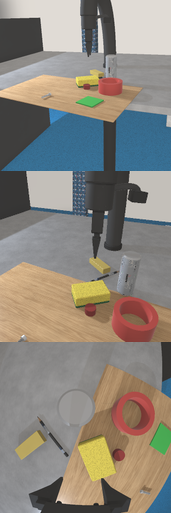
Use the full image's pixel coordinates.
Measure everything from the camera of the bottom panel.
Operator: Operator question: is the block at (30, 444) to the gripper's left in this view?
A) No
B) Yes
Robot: B
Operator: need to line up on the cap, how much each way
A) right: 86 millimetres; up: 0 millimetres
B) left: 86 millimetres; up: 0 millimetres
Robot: A
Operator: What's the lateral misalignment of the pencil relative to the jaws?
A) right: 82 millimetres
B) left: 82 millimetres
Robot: B
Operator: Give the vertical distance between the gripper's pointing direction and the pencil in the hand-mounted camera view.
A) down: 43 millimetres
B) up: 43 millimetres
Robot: B
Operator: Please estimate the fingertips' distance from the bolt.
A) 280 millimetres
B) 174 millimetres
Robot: A
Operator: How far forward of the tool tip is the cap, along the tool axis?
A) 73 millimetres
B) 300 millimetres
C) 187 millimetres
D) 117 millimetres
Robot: D
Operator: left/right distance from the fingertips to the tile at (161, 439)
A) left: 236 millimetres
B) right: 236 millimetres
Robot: B
